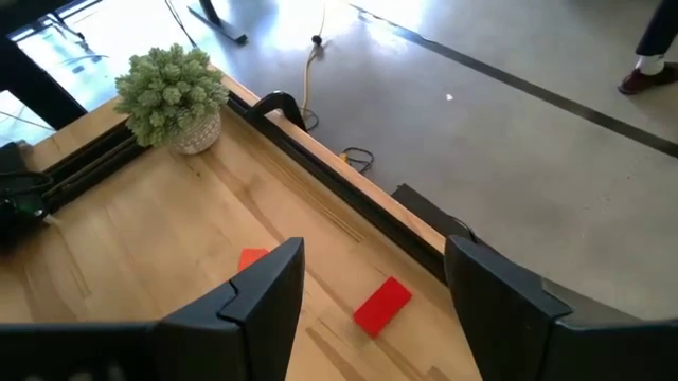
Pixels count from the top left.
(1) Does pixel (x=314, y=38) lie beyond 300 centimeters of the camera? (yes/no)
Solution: no
